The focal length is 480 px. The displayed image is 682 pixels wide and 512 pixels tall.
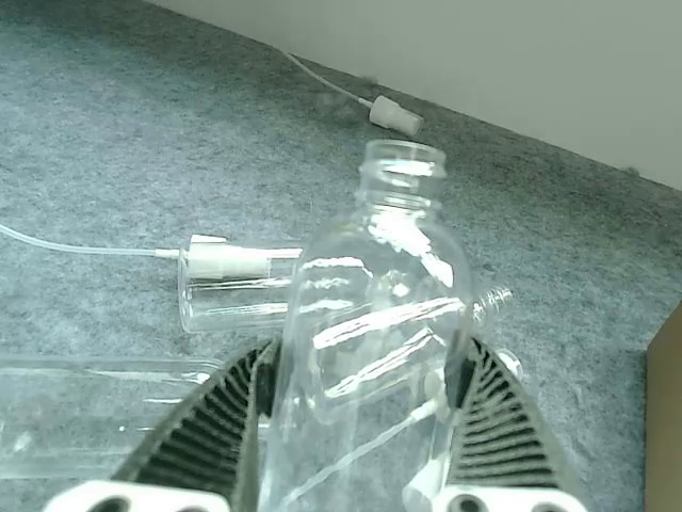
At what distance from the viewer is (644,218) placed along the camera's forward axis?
0.347 metres

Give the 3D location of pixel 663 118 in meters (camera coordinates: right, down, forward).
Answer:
(0.235, -0.104, 0.364)

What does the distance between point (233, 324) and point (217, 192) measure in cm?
11.0

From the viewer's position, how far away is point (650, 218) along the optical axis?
348 mm

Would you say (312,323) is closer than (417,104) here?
Yes

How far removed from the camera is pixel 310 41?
1.565 feet

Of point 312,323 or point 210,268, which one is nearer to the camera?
point 312,323

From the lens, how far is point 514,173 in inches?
14.66

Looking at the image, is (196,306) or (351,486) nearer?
(351,486)

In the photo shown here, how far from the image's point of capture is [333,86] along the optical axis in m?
0.445

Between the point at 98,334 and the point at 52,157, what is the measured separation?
0.159 meters

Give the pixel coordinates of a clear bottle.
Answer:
[373,288]

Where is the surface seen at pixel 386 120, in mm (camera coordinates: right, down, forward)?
(27, -112, 392)

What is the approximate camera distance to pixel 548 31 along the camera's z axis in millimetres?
372

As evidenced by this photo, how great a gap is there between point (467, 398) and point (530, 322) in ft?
0.537

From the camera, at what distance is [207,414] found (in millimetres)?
97

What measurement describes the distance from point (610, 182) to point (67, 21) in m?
0.533

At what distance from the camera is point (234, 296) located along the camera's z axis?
0.814 ft
